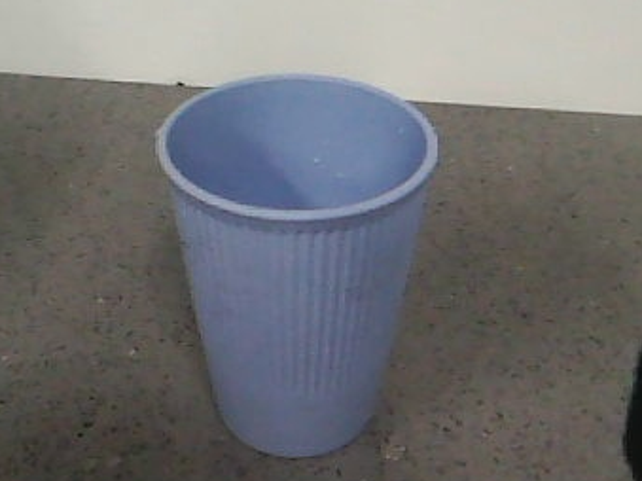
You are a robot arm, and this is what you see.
How far apart are the spot at pixel <254, 186> and the spot at pixel <38, 48> in real space, point to point?
a: 265mm
b: 428mm
a
please estimate depth for the spot at pixel <38, 48>
a: 338mm
b: 142mm
c: 219mm
d: 522mm
d
How far does the spot at pixel <345, 86> lie from the point of view of this shot?
a: 300mm
b: 204mm
a
